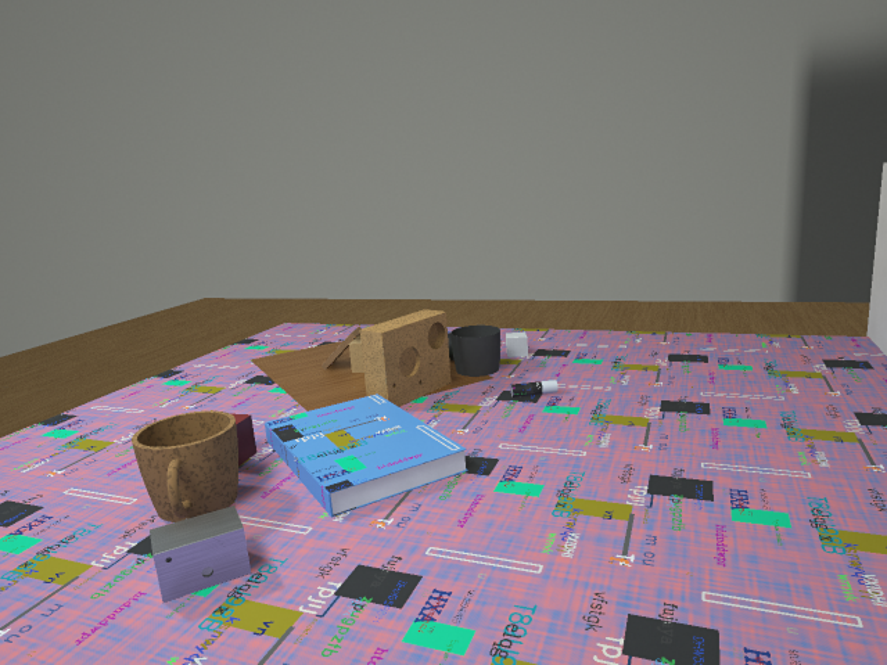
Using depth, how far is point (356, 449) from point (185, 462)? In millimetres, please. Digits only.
179
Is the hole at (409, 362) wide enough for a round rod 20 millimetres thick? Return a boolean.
True
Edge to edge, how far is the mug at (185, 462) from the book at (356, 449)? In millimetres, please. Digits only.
59
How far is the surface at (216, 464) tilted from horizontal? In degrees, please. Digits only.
85
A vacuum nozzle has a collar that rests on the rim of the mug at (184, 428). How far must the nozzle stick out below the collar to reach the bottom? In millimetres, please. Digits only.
78
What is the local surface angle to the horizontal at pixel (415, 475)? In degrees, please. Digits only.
89
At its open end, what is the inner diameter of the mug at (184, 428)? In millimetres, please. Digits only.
88
